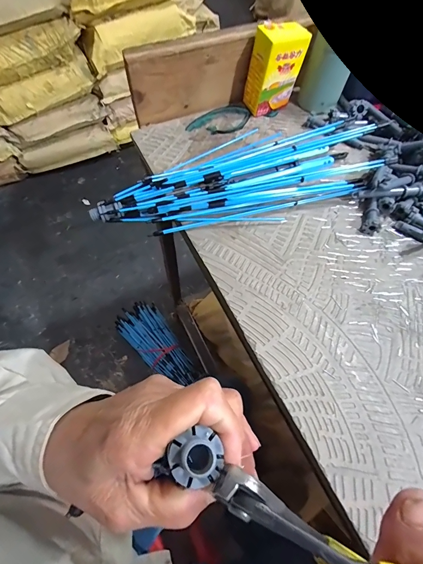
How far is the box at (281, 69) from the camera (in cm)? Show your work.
Edge pixels: (285, 21), (265, 115)
Physical size ≈ 14.0 cm
Apparent size = sqrt((285 - 265)^2 + (115 - 21)^2) = 96 px
Focal length ≈ 310 px
Depth = focal length * physical size / apparent size = 310 * 14.0 / 96 = 45.2 cm
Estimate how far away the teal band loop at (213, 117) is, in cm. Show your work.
Edge pixels: (185, 130), (250, 113)
Physical size ≈ 10.4 cm
Apparent size = sqrt((250 - 185)^2 + (130 - 113)^2) = 67 px
Depth = focal length * physical size / apparent size = 310 * 10.4 / 67 = 48.1 cm
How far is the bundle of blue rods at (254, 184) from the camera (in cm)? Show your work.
Edge pixels: (88, 214), (383, 160)
Physical size ≈ 37.3 cm
Apparent size = sqrt((383 - 88)^2 + (214 - 160)^2) = 300 px
Depth = focal length * physical size / apparent size = 310 * 37.3 / 300 = 38.5 cm
